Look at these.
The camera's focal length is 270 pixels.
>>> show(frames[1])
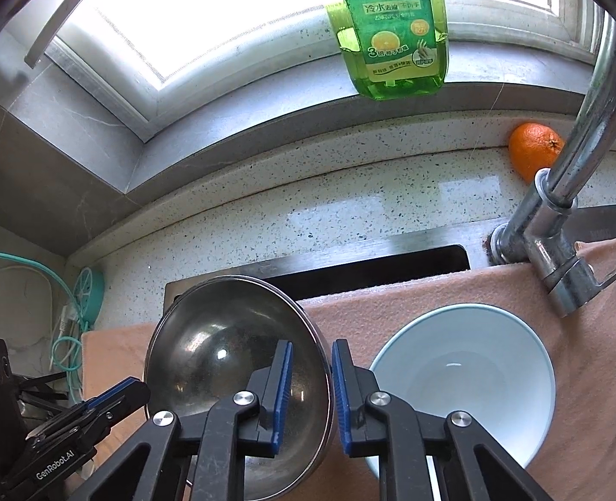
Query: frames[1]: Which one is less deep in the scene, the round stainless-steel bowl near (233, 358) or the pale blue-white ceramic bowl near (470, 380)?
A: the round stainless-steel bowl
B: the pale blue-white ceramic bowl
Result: B
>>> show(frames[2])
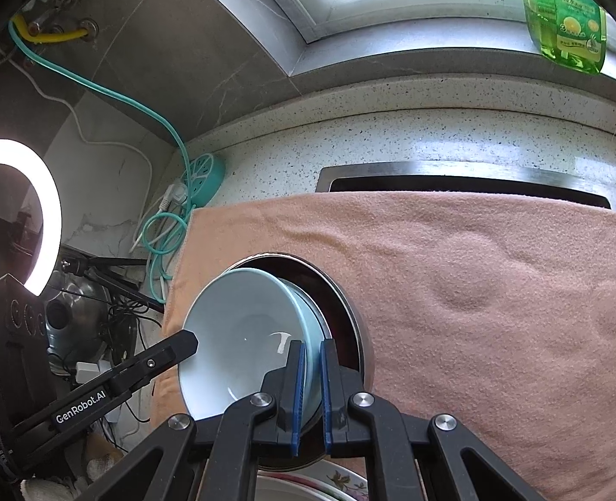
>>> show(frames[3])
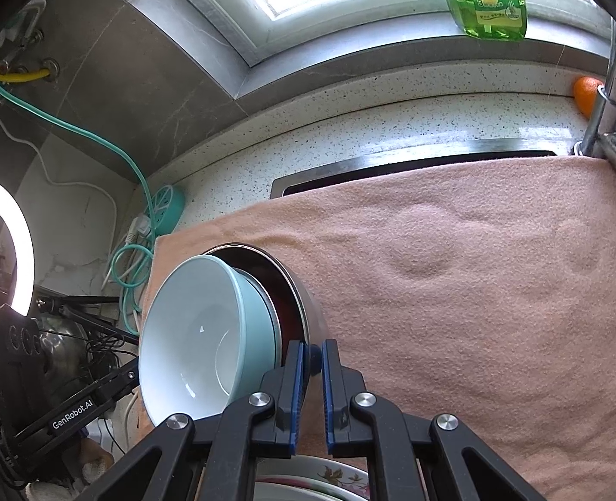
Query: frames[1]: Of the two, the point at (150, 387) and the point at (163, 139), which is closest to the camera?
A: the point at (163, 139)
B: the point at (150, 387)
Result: B
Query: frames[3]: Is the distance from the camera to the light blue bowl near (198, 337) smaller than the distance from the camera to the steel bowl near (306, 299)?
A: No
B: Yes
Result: A
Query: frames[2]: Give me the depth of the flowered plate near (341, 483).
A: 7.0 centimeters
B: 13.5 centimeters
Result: B
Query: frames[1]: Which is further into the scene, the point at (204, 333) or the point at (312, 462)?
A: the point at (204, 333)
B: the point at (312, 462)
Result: A
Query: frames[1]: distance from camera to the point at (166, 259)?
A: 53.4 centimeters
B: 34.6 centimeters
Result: B
